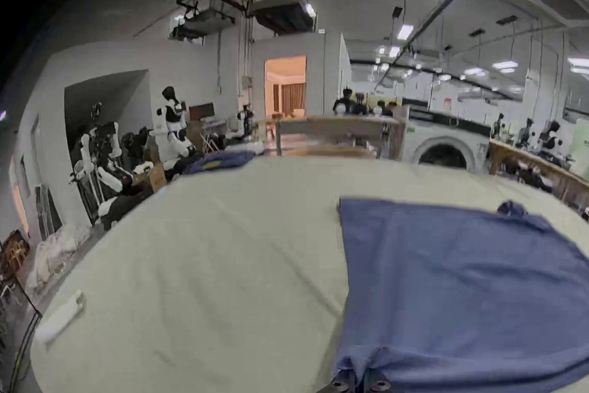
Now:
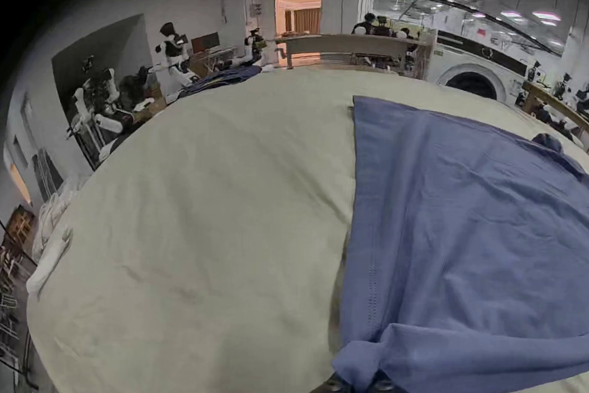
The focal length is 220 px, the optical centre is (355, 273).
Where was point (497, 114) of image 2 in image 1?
[465, 189]
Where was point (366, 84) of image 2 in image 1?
[350, 177]
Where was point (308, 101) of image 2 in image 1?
[299, 199]
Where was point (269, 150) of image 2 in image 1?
[270, 254]
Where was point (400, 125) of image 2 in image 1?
[378, 225]
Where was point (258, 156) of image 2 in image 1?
[261, 259]
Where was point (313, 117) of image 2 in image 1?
[304, 218]
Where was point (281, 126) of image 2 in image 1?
[278, 228]
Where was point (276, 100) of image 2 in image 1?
[271, 195]
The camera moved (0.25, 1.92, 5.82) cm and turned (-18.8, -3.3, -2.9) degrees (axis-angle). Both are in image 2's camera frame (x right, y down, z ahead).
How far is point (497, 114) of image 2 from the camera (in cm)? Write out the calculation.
Match in image 1: (465, 189)
Lens distortion: too large to triangulate
Depth by eye ≈ 46.7 cm
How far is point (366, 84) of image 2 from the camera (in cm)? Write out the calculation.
Match in image 1: (350, 177)
Lens distortion: too large to triangulate
Depth by eye ≈ 45.1 cm
